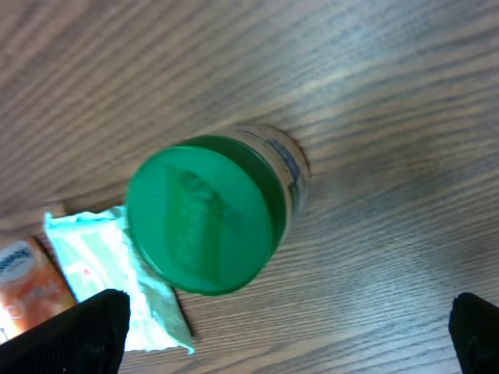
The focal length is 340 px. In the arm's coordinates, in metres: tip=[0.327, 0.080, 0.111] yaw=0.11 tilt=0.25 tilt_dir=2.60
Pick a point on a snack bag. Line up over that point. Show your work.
Snack bag: at (16, 292)
Going straight down, the gripper lands at: (331, 191)
Error right in the picture ≈ -0.218 m
Error up in the picture ≈ -0.083 m
Picture right, in the arm's axes = (cos(yaw), sin(yaw)) = (cos(0.11), sin(0.11)) = (0.994, 0.110)
Picture up, in the arm's axes = (-sin(yaw), cos(yaw)) = (-0.110, 0.994)
Move = error right · picture right + error up · picture up = -0.218 · (0.994, 0.110) + (-0.083) · (-0.110, 0.994) = (-0.208, -0.106) m
Target = tip + move = (0.327, 0.080) + (-0.208, -0.106) = (0.119, -0.026) m
Distance to move = √((-0.208)² + (-0.106)²) = 0.233 m
Lined up to begin with (within 0.02 m)? 0.233 ≥ 0.02, so no
